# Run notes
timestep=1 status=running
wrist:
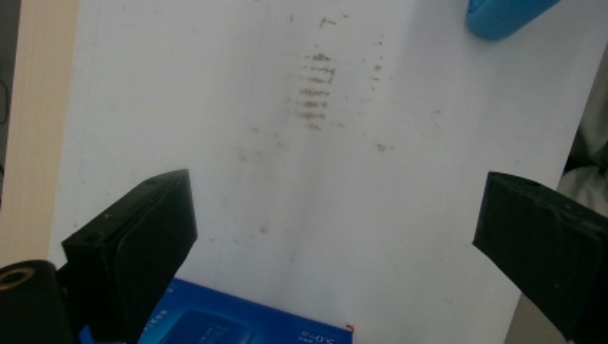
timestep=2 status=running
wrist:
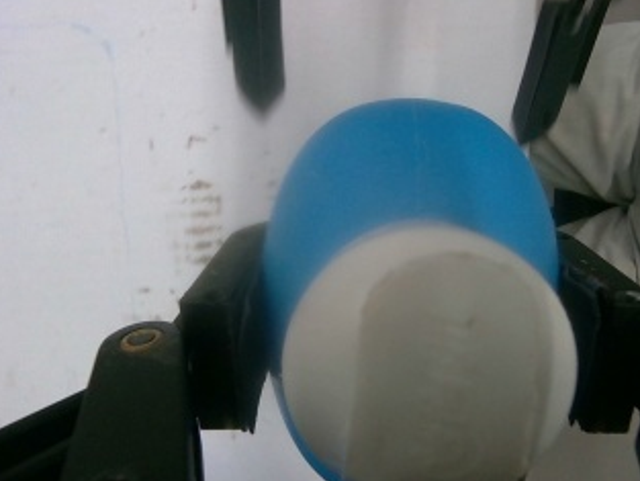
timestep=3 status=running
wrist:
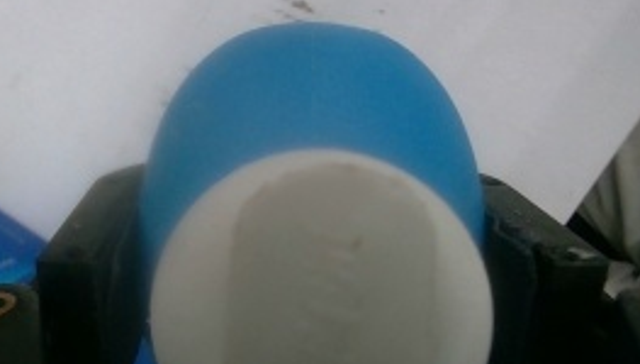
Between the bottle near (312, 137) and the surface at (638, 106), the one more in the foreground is the bottle near (312, 137).
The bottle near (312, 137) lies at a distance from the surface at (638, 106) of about 385 mm.
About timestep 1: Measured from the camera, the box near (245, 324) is 292 mm away.
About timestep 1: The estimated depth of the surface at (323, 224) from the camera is 311 mm.
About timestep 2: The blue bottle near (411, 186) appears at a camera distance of 75 mm.
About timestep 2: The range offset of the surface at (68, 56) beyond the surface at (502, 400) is 273 mm.
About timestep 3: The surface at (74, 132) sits 395 mm from the camera.
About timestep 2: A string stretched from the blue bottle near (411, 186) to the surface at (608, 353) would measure 44 mm.
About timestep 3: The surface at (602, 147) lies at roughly 392 mm from the camera.
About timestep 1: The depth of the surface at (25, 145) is 374 mm.
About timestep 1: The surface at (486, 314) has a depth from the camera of 298 mm.
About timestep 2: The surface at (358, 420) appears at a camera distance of 67 mm.
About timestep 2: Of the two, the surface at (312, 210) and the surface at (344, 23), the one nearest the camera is the surface at (312, 210).
